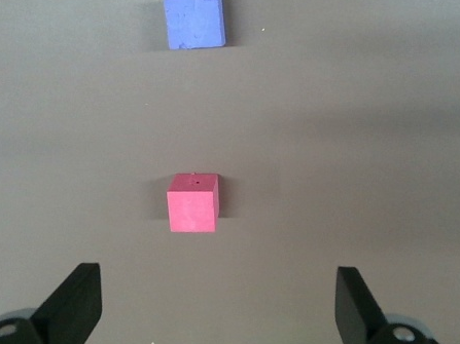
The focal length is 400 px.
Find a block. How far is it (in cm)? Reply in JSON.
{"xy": [193, 15], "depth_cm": 44.8}
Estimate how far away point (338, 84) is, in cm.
52.3
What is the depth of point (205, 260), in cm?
60.9
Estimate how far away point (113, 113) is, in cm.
54.4
